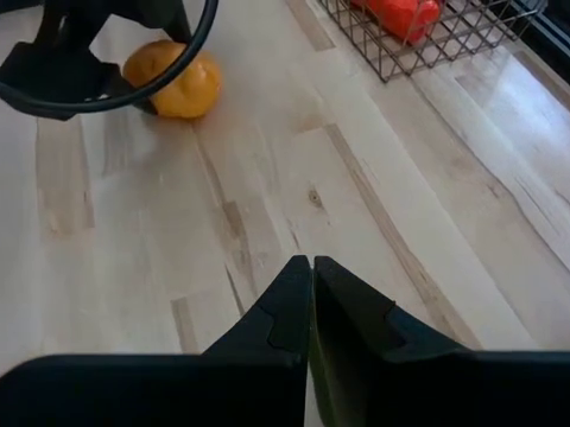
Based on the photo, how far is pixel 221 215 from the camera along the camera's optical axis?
0.306 m

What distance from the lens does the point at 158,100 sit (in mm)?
328

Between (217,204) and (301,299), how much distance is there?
242 millimetres

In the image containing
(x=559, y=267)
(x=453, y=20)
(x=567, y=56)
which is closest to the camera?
(x=559, y=267)

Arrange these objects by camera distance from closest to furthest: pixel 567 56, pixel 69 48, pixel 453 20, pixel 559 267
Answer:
pixel 69 48 → pixel 559 267 → pixel 567 56 → pixel 453 20

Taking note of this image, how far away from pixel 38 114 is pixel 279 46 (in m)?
0.247

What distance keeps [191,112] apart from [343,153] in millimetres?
137

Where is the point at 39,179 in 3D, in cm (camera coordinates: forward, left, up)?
(32.7, 21.1, 2.9)

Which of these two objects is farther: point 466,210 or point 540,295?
point 466,210

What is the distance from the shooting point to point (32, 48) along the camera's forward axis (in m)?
0.247

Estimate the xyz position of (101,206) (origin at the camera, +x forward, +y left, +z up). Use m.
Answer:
(0.313, 0.150, 0.005)

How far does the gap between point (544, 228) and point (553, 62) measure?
0.194 metres

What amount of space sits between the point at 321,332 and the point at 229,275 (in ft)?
0.643

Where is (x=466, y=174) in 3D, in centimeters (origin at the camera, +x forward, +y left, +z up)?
(32.1, -15.0, 3.2)

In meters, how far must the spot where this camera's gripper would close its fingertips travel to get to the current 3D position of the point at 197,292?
0.185

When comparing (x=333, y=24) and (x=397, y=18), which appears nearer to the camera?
(x=397, y=18)

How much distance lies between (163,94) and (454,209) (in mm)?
256

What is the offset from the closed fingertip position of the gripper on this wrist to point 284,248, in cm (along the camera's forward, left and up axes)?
(18.2, 1.0, -0.8)

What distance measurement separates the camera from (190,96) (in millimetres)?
322

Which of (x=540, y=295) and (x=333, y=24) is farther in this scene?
(x=333, y=24)

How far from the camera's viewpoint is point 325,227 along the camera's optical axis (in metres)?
0.299

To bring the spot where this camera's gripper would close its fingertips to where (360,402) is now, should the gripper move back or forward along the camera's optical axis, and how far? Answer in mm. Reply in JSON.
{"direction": "back", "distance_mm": 43}

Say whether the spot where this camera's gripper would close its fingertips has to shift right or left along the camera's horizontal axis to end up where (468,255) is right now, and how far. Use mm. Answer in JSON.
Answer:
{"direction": "right", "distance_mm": 126}

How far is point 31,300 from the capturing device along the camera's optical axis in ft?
0.900

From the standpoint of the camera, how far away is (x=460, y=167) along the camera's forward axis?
1.063 ft

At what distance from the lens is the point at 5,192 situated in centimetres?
32.1

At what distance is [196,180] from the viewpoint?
323 mm
